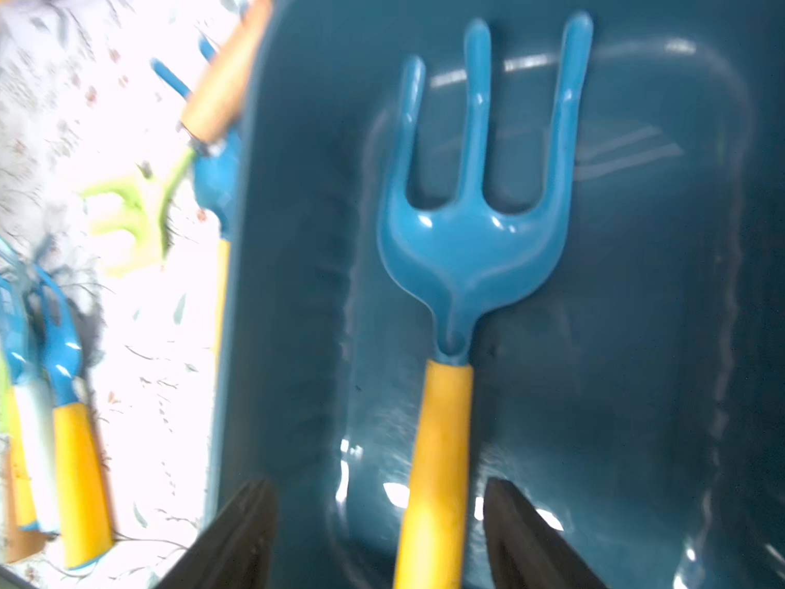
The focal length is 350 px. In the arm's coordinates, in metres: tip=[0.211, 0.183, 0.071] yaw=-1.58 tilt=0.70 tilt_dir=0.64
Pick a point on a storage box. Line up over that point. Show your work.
Storage box: pixel (664, 403)
Going straight down, the gripper lands at: (420, 464)
Gap right in the picture ≈ 0.075 m
Gap up in the picture ≈ 0.022 m
Picture right, in the arm's axes = (cos(yaw), sin(yaw)) = (cos(-1.58), sin(-1.58)) = (-0.009, -1.000)
Picture up, in the arm's axes = (-sin(yaw), cos(yaw)) = (1.000, -0.009)
Move = gap right × picture right + gap up × picture up = 0.075 × (-0.009, -1.000) + 0.022 × (1.000, -0.009) = (0.021, -0.075) m
Target = tip + move = (0.211, 0.183) + (0.021, -0.075) = (0.232, 0.108) m
Length of the move = √(0.021² + (-0.075)²) = 0.078 m
Lined up before the move (within 0.02 m)? 0.078 ≥ 0.02, so no
